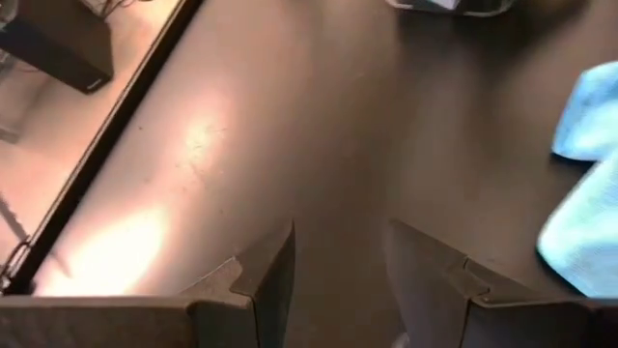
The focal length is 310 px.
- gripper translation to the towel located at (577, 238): Right 17.6 centimeters, down 5.9 centimeters, forward 9.3 centimeters
